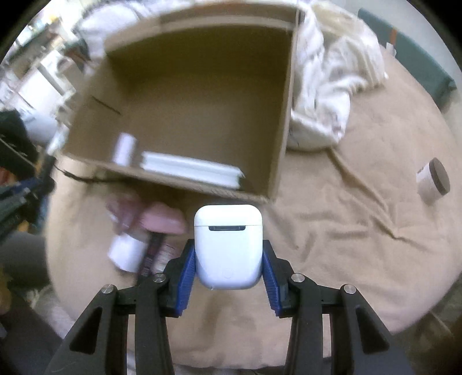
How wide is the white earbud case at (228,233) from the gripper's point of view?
roughly 3.9 centimetres
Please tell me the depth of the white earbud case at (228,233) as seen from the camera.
roughly 9.9 centimetres
